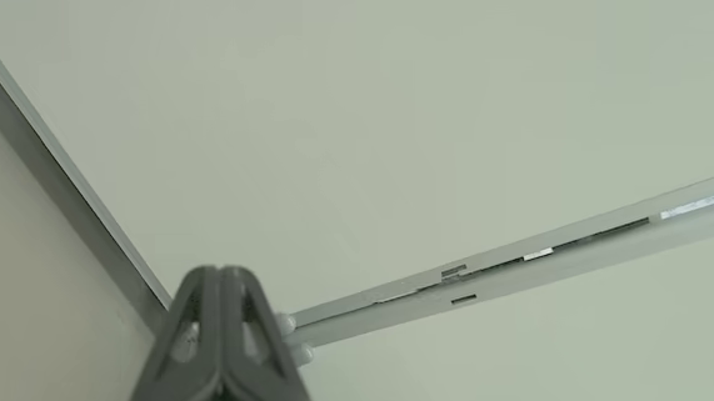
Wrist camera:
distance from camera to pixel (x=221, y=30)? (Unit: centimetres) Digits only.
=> 70.5
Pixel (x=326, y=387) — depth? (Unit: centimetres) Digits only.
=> 101.2
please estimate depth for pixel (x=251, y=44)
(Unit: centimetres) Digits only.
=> 71.6
